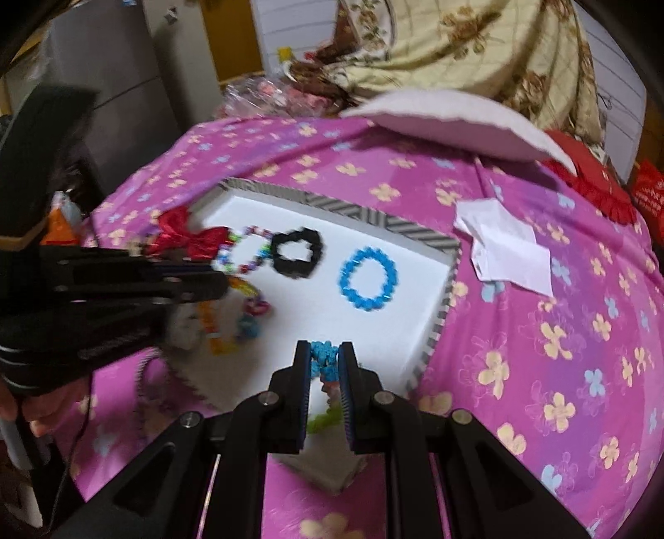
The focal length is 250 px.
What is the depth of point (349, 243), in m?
0.27
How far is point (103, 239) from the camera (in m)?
0.35
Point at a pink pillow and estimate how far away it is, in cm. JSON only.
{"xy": [455, 118], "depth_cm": 29.3}
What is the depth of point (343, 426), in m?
0.16
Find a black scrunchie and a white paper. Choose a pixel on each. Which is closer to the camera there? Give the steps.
Black scrunchie: pixel (291, 268), depth ≈ 24.9 cm
White paper: pixel (506, 251), depth ≈ 21.7 cm
Comparison: 21.7 < 24.9
Closer: white paper
